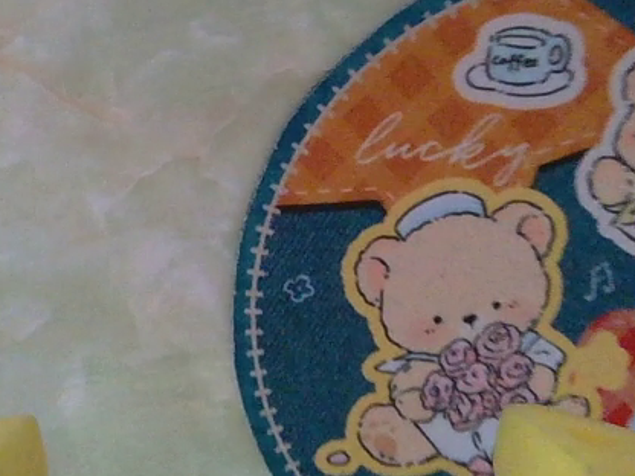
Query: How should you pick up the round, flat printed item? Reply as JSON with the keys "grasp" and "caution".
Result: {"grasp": "pinch it by its outer edge", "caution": "avoid scraping the printed face or pressing hard into the surface below"}
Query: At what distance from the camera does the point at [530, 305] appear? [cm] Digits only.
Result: 15.8
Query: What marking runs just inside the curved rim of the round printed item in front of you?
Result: A line of pale, stitch-like marks follows the rim.
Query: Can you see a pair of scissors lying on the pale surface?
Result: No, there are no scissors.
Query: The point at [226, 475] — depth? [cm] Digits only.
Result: 16.1
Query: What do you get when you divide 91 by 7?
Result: 13
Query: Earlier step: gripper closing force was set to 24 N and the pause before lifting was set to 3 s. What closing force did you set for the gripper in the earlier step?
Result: The gripper closing force was set to 24 N.
